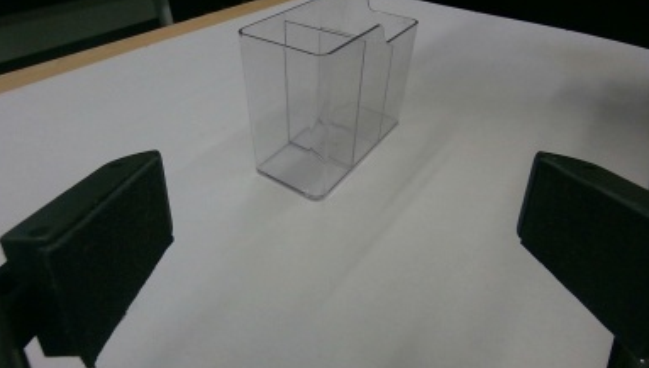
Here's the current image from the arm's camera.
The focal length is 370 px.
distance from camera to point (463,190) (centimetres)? 26.3
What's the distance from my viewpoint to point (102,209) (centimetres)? 6.6
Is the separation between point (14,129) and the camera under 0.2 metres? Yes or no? No
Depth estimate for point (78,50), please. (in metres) 1.586
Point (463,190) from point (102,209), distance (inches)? 9.5
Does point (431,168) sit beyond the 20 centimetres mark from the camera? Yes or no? Yes
